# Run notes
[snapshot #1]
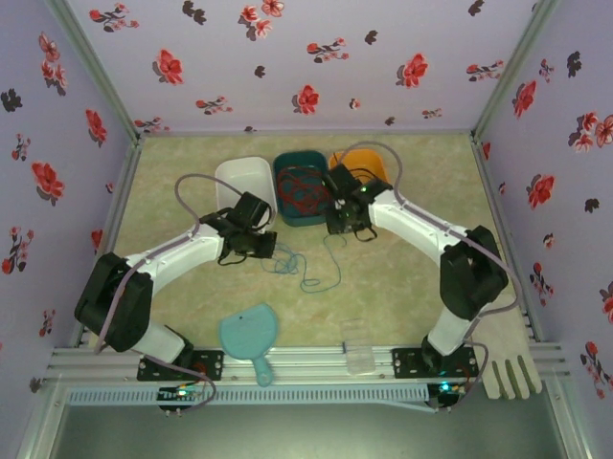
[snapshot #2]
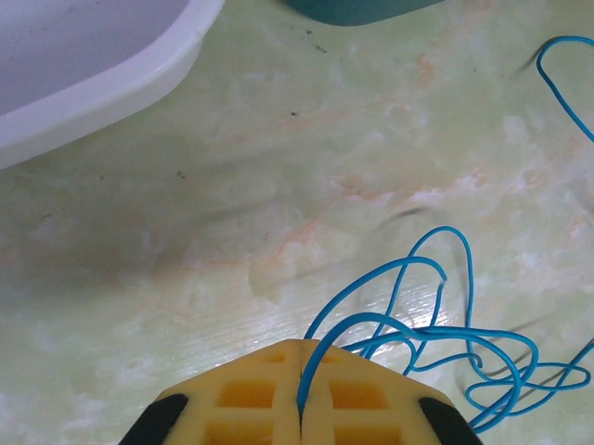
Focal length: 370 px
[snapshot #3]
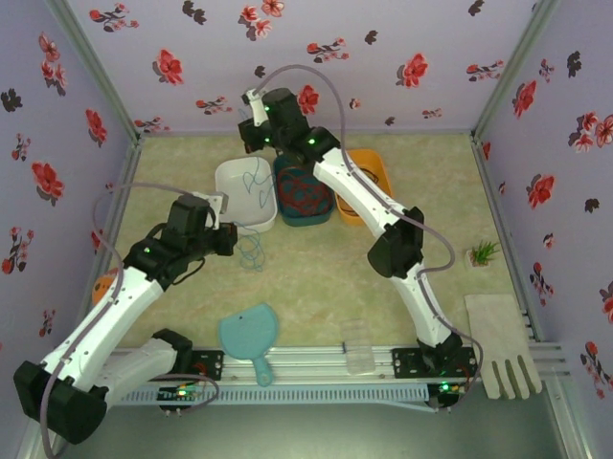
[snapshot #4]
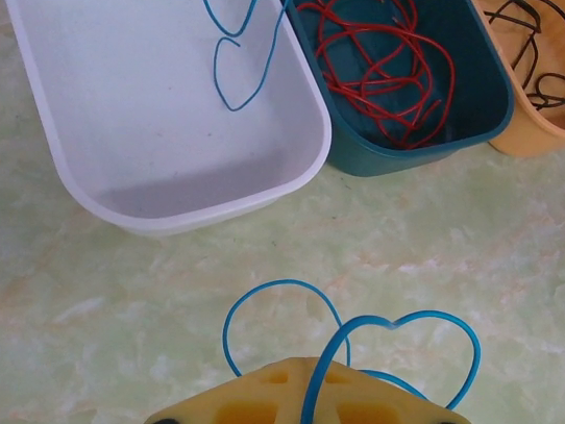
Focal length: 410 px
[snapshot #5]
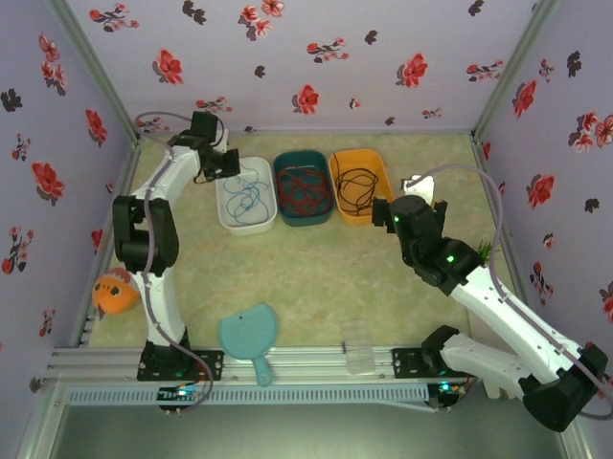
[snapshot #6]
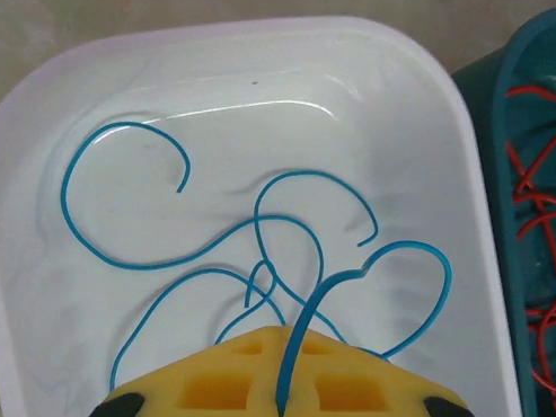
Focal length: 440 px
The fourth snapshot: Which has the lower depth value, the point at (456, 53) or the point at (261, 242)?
The point at (261, 242) is in front.
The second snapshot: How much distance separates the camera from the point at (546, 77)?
I'd say 18.0 cm.
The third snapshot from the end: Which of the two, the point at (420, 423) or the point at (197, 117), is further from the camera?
The point at (197, 117), it's more distant.
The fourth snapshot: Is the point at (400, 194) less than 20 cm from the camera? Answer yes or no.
No
